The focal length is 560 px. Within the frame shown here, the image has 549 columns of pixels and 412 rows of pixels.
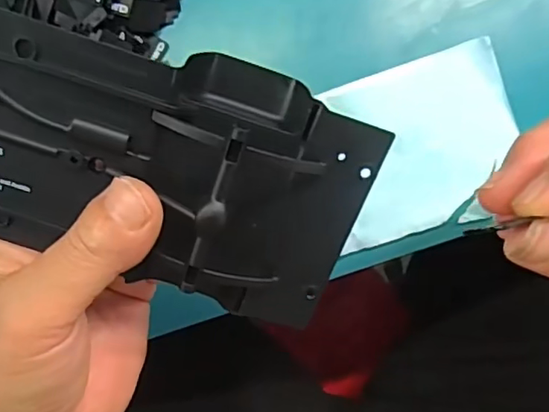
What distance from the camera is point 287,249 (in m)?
0.186

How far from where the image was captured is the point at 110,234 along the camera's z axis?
15.4 centimetres

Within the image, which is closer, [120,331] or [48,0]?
[120,331]

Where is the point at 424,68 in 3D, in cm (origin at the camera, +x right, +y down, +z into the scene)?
(6.1, -5.7, 25.8)

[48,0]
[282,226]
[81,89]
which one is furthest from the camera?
[48,0]

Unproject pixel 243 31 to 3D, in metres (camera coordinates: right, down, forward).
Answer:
(-0.015, -0.076, 0.262)

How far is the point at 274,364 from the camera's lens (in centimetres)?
47.7

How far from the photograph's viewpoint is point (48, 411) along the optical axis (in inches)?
6.62

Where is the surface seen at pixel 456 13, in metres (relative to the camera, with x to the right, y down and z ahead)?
(0.075, -0.079, 0.261)

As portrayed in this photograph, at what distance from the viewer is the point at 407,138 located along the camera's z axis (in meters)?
0.254

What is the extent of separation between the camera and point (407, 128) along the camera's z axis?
254mm

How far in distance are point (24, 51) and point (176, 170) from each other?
0.176 ft

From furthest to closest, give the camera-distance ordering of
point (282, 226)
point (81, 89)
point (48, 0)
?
point (48, 0) → point (282, 226) → point (81, 89)

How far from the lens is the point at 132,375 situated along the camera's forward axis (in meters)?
0.205

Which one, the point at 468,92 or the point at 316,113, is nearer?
the point at 316,113

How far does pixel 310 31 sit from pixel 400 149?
0.066 m

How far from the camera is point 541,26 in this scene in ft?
0.857

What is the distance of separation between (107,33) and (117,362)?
0.137 m

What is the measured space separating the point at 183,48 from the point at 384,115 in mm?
93

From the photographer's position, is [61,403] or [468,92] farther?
[468,92]

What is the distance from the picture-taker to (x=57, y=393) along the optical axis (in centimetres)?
16.5

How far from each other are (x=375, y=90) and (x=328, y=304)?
11.52 inches
